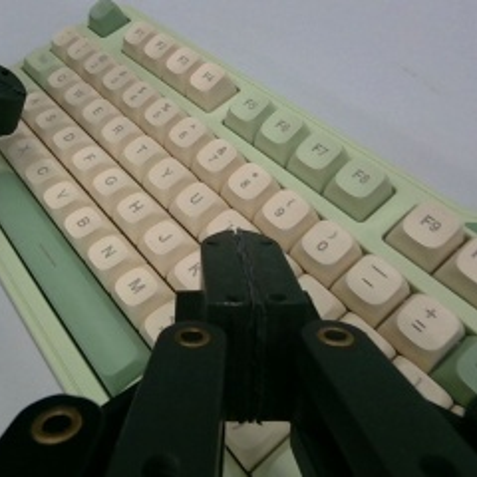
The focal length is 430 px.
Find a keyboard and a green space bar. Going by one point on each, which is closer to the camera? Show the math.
Keyboard: at (159, 154), depth ≈ 18.2 cm
Green space bar: at (112, 346), depth ≈ 14.0 cm
Compare the depths: 14.0 < 18.2
Answer: green space bar
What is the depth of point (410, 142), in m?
0.21
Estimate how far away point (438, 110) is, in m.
0.22
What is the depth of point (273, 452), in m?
0.11
